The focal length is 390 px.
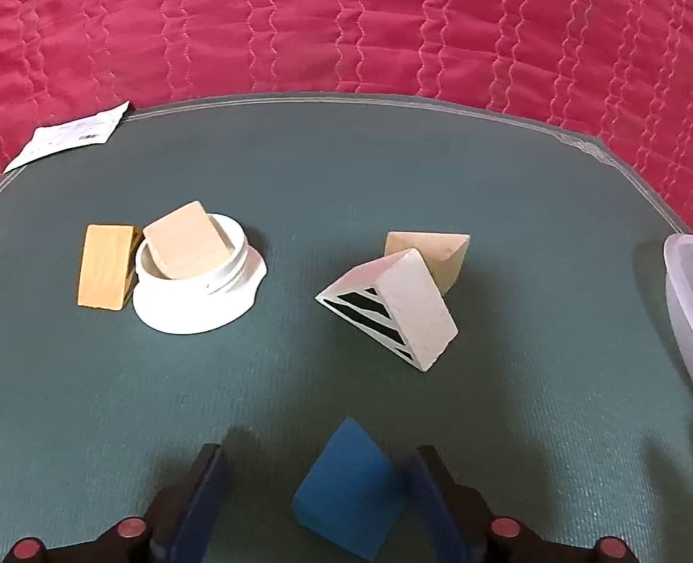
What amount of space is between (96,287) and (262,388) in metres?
0.101

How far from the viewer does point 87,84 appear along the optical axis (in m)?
0.363

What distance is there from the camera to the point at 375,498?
10.2cm

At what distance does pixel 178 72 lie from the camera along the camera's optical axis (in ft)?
1.265

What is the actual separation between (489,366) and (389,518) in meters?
0.079

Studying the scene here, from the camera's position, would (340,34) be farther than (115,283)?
Yes

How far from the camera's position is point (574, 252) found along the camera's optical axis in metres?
0.227

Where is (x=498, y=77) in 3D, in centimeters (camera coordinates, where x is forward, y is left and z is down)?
(43.3, -20.0, -27.7)

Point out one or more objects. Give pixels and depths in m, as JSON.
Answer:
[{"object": "blue block", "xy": [351, 497], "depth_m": 0.098}, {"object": "green table", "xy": [7, 444], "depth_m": 0.103}]

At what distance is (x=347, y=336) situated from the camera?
0.159 m

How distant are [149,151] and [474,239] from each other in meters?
0.275

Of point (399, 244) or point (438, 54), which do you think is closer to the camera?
point (399, 244)

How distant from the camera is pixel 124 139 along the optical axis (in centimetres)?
32.8

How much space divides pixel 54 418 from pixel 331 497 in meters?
0.118

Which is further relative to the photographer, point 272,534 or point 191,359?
point 191,359

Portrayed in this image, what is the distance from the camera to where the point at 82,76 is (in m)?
0.354

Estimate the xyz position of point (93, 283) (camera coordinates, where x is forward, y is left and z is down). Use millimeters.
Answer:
(160, 123, -4)

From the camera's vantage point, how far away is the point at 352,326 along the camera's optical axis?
0.163 m
